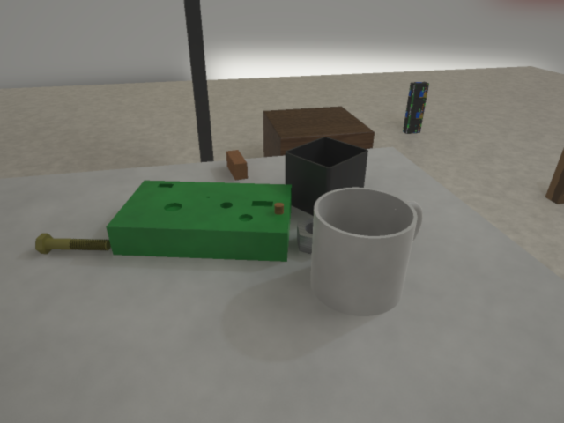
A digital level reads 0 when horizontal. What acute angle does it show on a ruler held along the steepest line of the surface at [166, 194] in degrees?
0°

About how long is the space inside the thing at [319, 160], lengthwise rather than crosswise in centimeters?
7.4 cm

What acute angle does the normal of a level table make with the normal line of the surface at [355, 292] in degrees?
90°

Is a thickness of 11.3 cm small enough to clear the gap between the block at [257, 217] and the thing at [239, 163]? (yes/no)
no

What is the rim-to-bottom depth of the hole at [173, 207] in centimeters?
0.5 cm

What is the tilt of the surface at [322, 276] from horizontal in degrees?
90°

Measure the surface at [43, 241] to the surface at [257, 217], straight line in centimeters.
22.0 cm

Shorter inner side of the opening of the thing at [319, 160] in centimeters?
6.6 cm

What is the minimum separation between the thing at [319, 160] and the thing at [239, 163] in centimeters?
8.3 cm

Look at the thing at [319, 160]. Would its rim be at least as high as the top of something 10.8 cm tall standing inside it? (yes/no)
no

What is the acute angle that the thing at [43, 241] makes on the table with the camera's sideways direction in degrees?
2°

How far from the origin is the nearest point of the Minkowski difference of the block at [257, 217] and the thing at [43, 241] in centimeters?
0.5 cm

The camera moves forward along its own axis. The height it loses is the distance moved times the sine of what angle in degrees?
30°

